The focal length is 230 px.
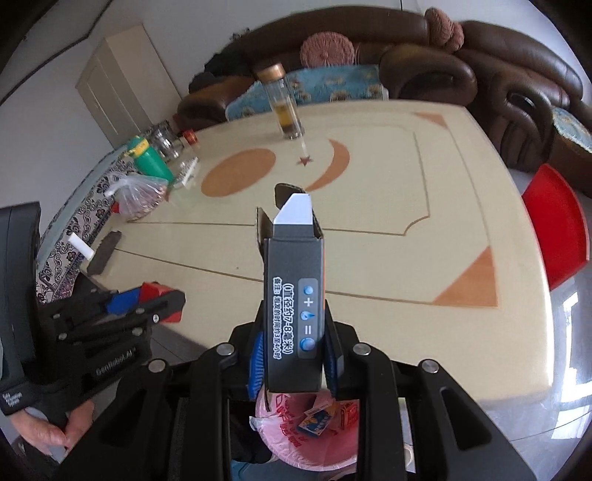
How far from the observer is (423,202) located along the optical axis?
12.50 inches

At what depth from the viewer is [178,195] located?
0.562 metres

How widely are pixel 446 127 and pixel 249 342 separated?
63.9 centimetres

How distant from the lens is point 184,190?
0.566 m

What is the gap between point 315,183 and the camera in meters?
0.414

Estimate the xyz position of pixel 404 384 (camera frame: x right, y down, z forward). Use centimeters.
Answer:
(3.8, 4.6, 6.1)

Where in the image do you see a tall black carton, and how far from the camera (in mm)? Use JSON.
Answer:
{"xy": [294, 296], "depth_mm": 92}

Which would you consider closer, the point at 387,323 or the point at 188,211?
the point at 387,323

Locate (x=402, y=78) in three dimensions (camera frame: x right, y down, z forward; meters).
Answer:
(0.506, -0.800, 0.742)

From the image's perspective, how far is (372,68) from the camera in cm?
93.7

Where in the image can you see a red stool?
(558, 222)

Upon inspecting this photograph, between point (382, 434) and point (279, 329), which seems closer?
point (382, 434)

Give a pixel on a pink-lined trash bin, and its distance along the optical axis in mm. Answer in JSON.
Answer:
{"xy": [307, 440], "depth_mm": 399}

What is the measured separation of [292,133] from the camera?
21.19 inches

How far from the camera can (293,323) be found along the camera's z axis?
0.090m

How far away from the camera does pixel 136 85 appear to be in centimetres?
148.3

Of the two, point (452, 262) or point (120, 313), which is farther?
point (452, 262)

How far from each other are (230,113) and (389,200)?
50.26 inches

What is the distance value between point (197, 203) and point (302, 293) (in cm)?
48.8

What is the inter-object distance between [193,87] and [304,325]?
1.743 meters
